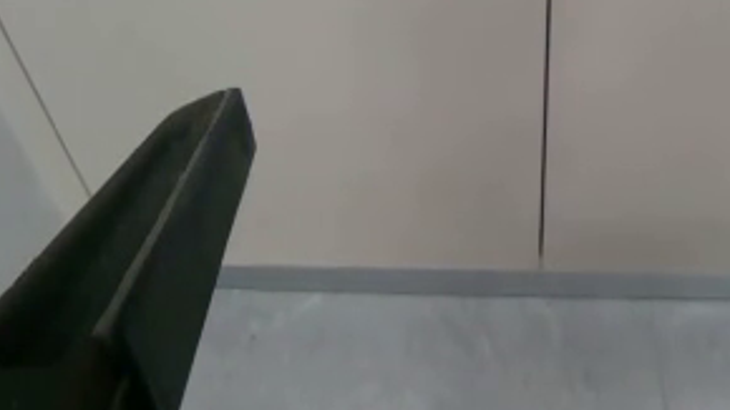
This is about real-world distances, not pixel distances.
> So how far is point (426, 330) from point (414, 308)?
1 inch
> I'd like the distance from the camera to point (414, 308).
34 inches
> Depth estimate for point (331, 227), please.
30 inches
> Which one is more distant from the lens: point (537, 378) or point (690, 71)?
point (537, 378)
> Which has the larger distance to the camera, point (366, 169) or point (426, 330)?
point (426, 330)
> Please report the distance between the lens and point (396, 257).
30 inches
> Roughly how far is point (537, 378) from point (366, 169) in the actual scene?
11 inches
